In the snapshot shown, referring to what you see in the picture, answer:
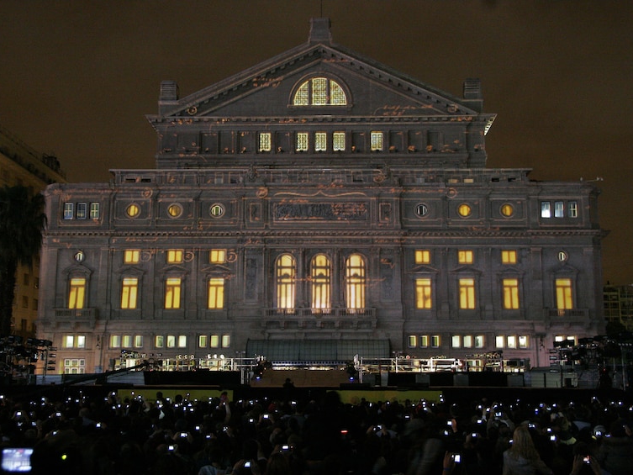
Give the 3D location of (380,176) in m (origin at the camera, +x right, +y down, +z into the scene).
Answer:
(5.68, -5.38, 76.55)

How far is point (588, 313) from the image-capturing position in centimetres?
7415

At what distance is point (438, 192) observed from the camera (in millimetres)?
77359

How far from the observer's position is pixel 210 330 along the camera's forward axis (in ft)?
246

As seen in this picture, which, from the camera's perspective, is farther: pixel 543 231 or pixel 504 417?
pixel 543 231

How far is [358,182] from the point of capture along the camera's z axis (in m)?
76.8

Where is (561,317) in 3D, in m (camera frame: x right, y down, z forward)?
(21.05, 6.87, 74.03)

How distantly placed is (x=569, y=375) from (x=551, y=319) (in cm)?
1770

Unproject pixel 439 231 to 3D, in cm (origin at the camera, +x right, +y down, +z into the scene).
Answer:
(1086, -52, 7617)

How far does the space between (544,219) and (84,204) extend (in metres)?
41.4

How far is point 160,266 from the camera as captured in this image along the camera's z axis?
76.4 metres

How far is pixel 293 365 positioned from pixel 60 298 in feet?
72.1

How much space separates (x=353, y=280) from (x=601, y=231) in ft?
73.5

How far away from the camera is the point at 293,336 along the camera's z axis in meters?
73.9

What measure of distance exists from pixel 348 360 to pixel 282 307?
773cm

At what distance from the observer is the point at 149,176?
7871 cm

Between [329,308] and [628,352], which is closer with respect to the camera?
[628,352]

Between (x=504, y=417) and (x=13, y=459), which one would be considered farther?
(x=504, y=417)

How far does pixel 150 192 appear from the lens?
77.9m

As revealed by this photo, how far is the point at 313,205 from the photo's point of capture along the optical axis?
251 ft

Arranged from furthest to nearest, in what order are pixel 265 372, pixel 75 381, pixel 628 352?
pixel 265 372, pixel 628 352, pixel 75 381

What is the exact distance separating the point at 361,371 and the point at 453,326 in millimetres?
17743

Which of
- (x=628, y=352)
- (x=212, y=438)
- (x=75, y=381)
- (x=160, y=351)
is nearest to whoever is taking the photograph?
(x=212, y=438)
